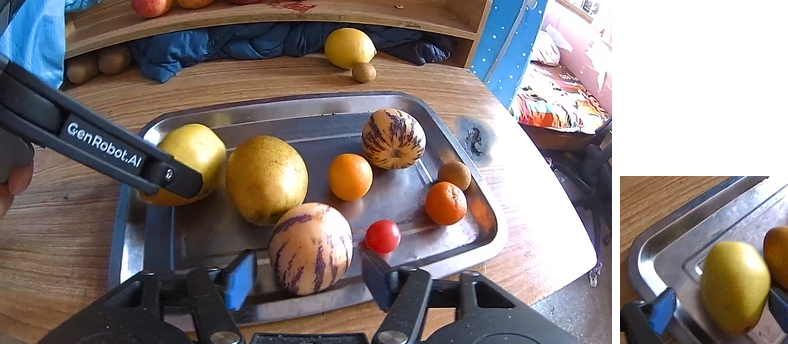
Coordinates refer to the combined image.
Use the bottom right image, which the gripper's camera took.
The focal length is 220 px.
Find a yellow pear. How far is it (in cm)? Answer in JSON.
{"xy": [735, 288], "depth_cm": 13.3}
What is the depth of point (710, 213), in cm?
22.2
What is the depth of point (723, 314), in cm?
13.6
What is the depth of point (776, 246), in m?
0.175
